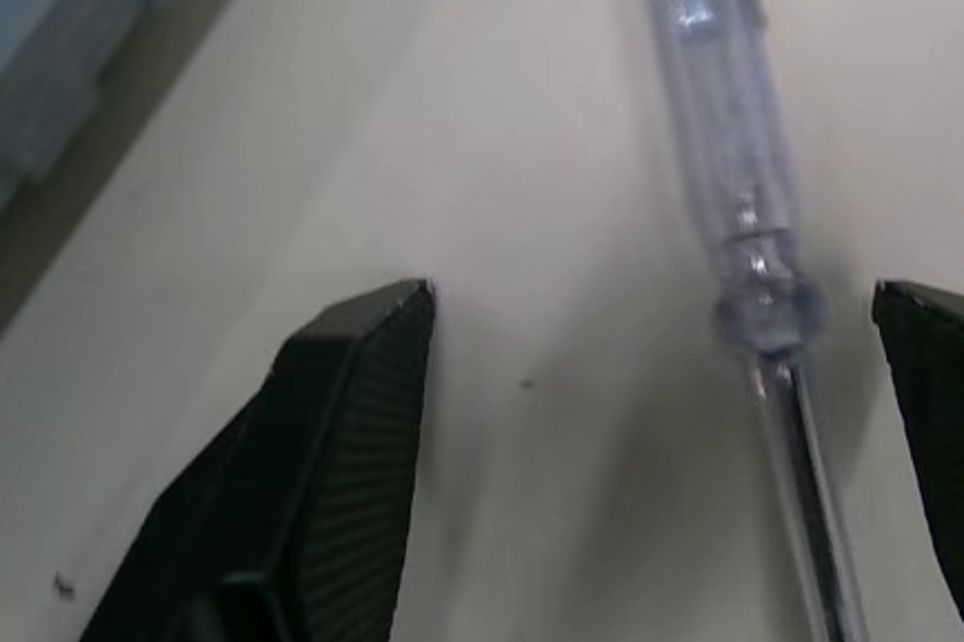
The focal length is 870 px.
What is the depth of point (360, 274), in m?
0.10
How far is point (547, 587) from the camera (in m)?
0.09
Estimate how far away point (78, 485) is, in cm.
9.2
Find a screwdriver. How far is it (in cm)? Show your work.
Location: (709, 34)
Endpoints: (718, 302), (812, 283)
Apparent span = sqrt((812 - 718)**2 + (302 - 283)**2) = 96 px
Real span ~ 1.1 cm
Distance = focal length * real span / apparent span = 870 * 1.1 / 96 = 10.0 cm
